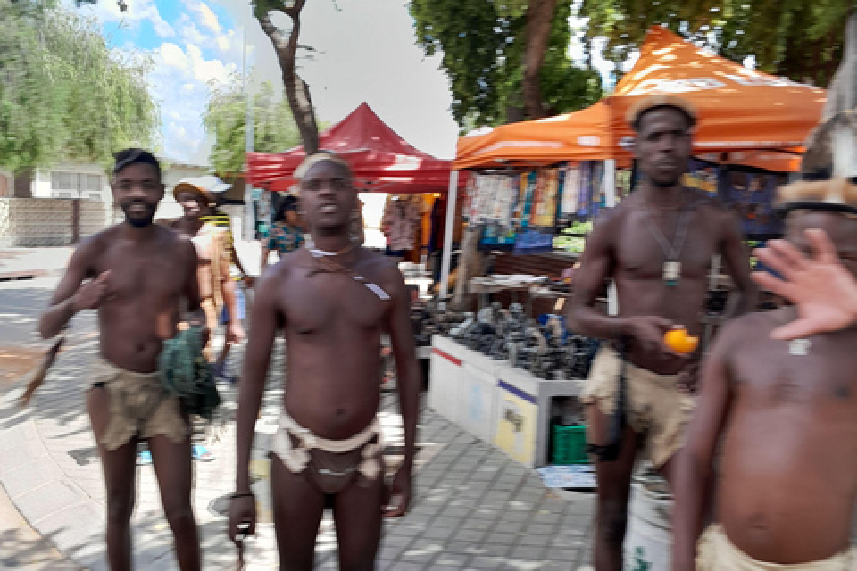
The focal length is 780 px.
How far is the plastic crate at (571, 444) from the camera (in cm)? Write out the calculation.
Endpoints: (569, 425), (569, 464)
Actual size ≈ 29.0 cm
Apparent size = 464 - 425 = 39 px
Depth = focal length × actual size / apparent size = 780 × 29.0 / 39 = 580.0 cm
